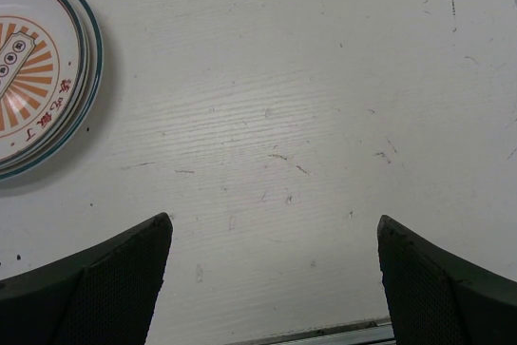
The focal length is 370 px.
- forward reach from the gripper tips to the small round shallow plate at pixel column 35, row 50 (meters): 0.21
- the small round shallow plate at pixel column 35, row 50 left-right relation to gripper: left
